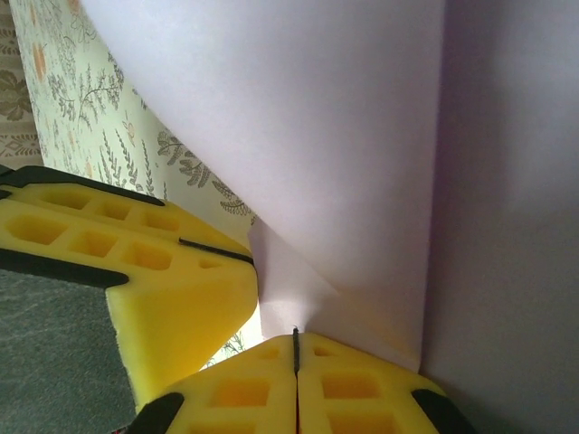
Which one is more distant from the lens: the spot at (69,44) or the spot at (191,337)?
The spot at (69,44).

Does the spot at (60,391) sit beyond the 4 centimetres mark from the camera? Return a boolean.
True

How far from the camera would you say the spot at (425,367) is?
~6.9 centimetres.

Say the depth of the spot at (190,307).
~7.9 centimetres.

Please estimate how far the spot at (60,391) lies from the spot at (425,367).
~7.4 centimetres.

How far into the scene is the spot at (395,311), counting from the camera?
~7.0 centimetres.

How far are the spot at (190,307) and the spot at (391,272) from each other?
~4.5 centimetres.

